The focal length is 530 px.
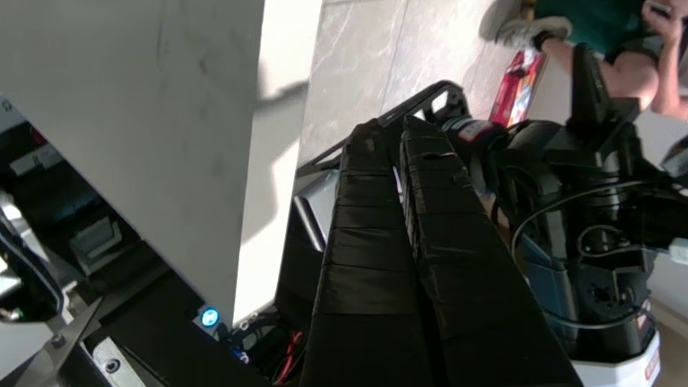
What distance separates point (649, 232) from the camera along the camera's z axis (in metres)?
0.48

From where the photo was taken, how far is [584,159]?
479 mm

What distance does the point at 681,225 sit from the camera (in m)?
0.46

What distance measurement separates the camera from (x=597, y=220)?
1.658ft

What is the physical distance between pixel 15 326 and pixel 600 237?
2.513 feet

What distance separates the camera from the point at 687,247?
445 mm

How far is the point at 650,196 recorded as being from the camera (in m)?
0.48

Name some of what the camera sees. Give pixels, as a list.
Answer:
- panel (76,28)
- seated person (655,20)

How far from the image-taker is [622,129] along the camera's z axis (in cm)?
46.8

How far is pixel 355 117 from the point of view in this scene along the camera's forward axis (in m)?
1.55

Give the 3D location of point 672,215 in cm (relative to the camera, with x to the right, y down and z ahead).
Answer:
(28.9, 2.0, 46.2)

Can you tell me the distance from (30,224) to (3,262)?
0.06 m

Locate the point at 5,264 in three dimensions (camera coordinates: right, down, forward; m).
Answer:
(-0.458, 0.095, 0.723)
